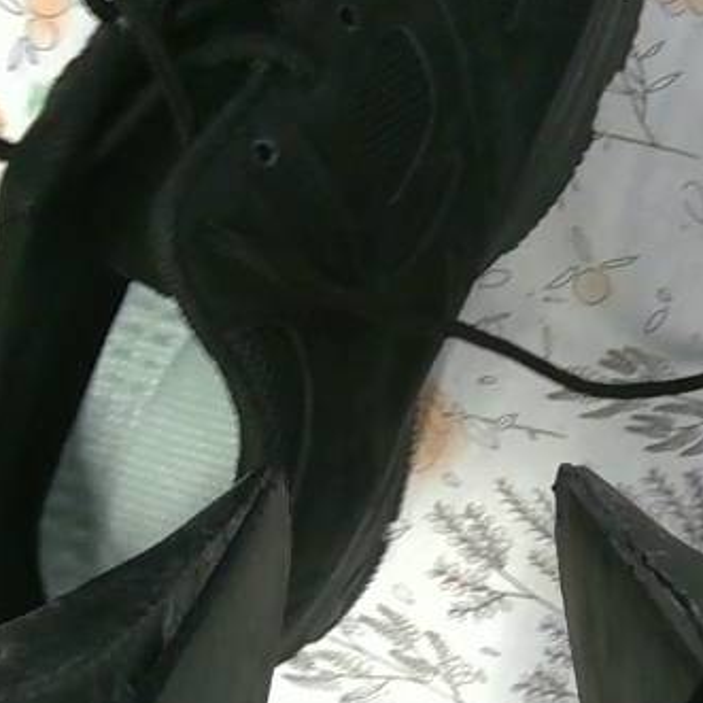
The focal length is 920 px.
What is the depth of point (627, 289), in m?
0.240
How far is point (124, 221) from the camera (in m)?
0.168
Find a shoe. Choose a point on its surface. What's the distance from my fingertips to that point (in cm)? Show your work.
Where the fingertips would meet: pixel (419, 484), depth ≈ 14.9 cm
Shoe: pixel (313, 128), depth ≈ 15.7 cm
Ahead = object depth - fingertip depth = 15.7 - 14.9 = 0.8 cm
Right of the fingertips ≈ -1.8 cm
Down from the fingertips ≈ -6.0 cm
Distance = √(ahead² + right² + down²) = √(0.8² + (-1.8)² + (-6.0)²) = 6.3 cm
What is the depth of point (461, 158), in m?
0.181
